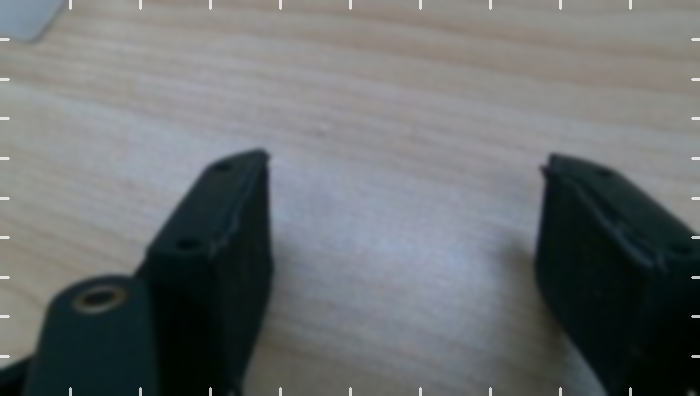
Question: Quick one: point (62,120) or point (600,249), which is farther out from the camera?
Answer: point (62,120)

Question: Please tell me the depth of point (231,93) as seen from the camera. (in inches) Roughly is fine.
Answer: 5

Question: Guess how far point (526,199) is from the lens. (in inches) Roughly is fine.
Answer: 5

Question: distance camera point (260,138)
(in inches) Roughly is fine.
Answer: 5

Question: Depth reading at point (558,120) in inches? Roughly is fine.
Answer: 5

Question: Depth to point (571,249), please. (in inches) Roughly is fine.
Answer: 3

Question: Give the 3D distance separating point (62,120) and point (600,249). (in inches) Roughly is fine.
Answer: 4

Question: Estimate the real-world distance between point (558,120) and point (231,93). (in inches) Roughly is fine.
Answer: 3

